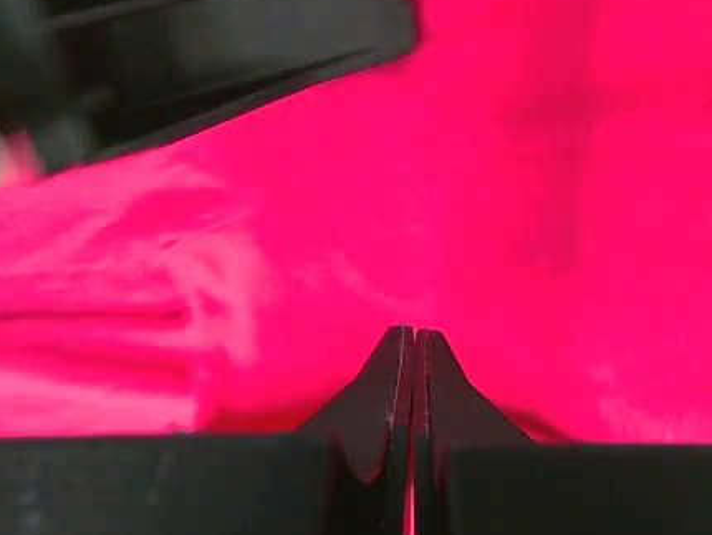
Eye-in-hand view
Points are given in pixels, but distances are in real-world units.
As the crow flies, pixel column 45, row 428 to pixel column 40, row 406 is 1 centimeter.
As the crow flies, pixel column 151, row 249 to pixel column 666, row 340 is 16 centimeters.
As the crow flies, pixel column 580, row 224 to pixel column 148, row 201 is 13 centimeters.
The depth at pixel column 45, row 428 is 29 centimeters.
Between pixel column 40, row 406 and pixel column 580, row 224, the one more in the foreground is pixel column 580, row 224.
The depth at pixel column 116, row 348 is 24 centimeters.
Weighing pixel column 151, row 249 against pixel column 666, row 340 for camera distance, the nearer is pixel column 666, row 340.
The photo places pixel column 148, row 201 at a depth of 21 centimeters.
